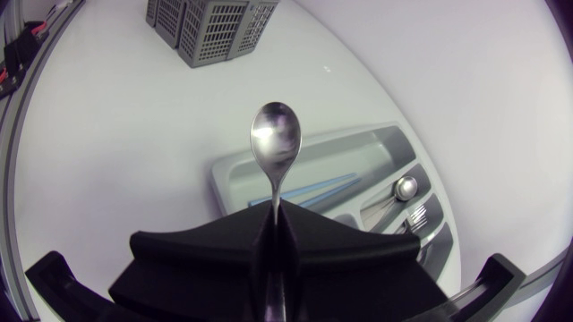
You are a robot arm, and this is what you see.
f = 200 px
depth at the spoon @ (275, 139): 10.0 cm
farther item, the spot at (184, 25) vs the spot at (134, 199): the spot at (184, 25)
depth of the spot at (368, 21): 57.5 cm
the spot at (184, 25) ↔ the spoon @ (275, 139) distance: 25.5 cm
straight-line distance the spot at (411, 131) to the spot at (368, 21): 42.4 cm
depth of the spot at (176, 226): 16.1 cm
